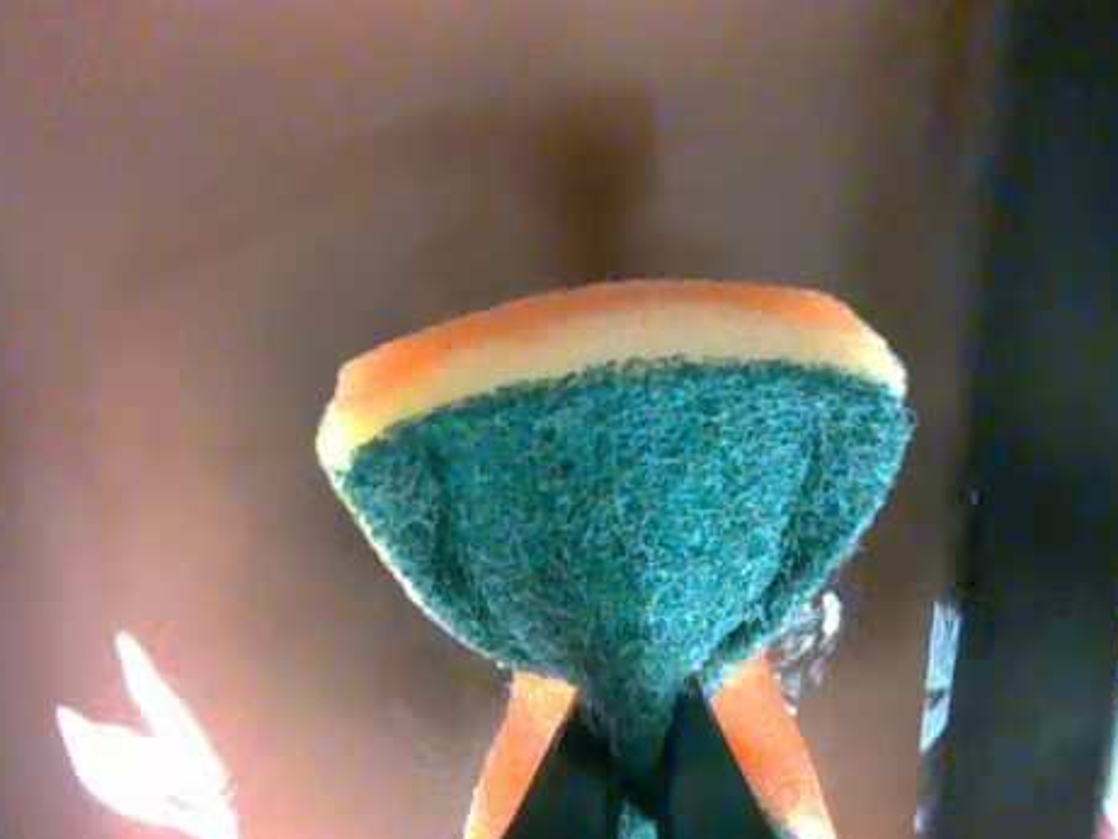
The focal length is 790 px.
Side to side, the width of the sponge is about 51 mm.
